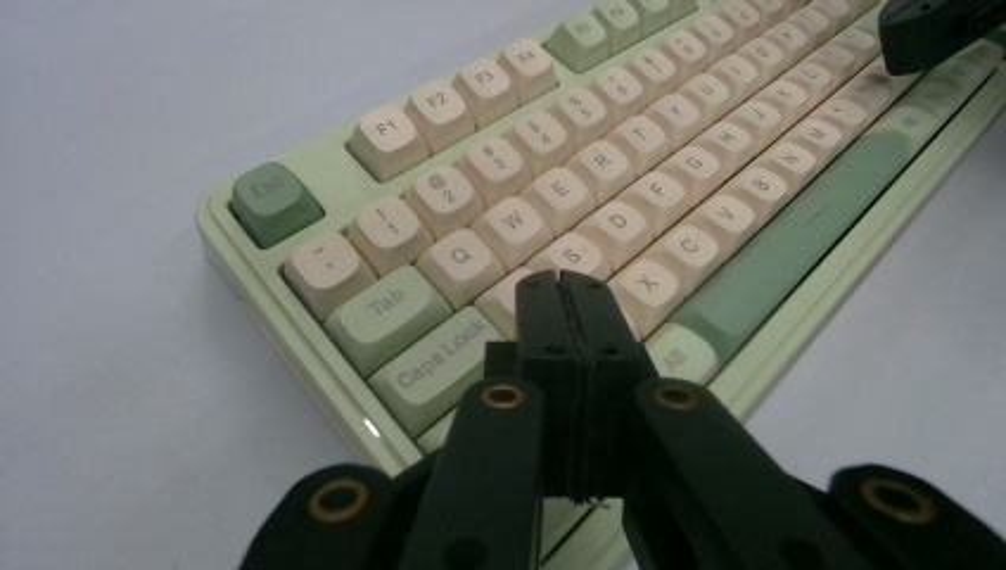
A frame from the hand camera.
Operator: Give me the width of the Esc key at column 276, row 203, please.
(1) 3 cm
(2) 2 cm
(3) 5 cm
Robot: 2
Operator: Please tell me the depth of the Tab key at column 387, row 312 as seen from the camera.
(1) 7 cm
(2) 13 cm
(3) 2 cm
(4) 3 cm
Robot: 2
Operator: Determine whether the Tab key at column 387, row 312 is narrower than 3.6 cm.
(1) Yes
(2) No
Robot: 1
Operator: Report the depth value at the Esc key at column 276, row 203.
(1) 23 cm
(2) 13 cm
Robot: 2
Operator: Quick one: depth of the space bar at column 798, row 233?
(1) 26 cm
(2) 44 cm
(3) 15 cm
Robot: 3
